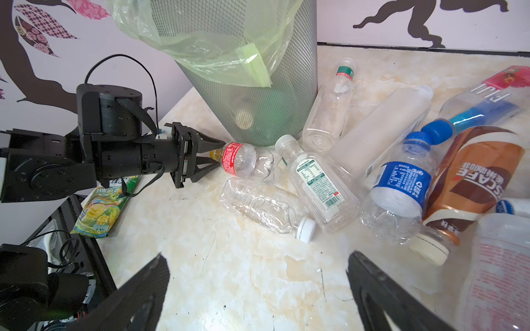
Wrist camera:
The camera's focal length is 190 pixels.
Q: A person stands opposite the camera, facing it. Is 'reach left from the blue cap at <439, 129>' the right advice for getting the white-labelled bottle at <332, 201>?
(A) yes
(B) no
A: B
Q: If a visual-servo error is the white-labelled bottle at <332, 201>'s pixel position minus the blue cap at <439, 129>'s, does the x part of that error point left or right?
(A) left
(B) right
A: A
